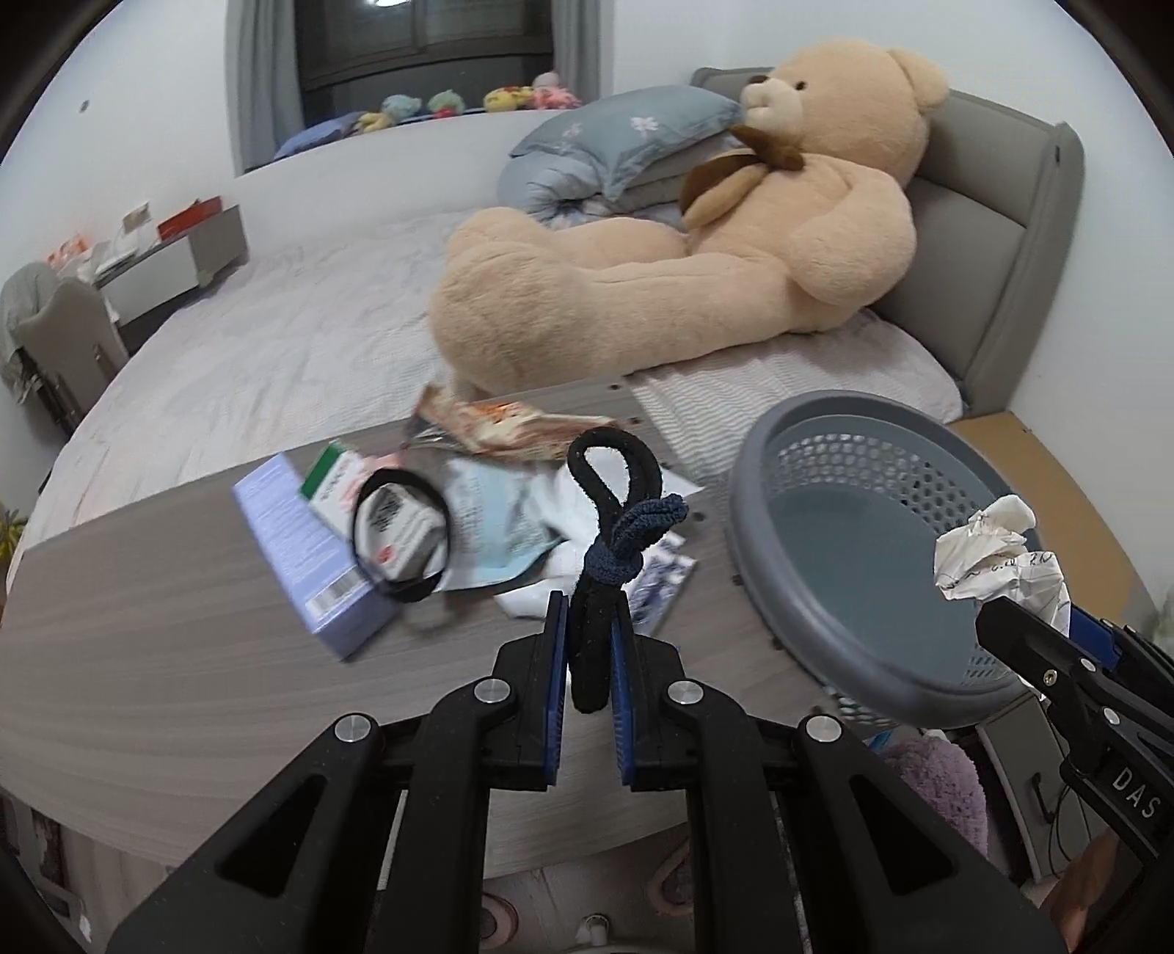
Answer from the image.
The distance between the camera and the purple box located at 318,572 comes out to 7.7 inches.
